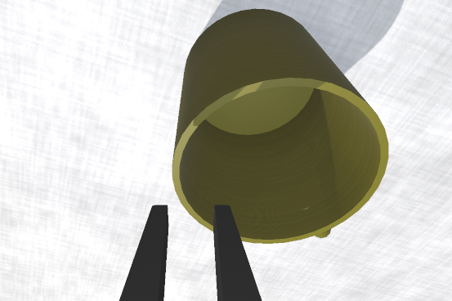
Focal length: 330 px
### Which would be closer to the fingertips, the mug or point <288, 209>?
Point <288, 209>.

### I want to know the distance between the gripper fingertips and point <325, 292>. A rough figure will do.
About 31 centimetres.

### If you want to line up with point <441, 60>, is it a left or a right move?
Right.

### What is the remaining forward travel for the fingers to reach point <441, 60>? A rough figure will do.
About 12 centimetres.

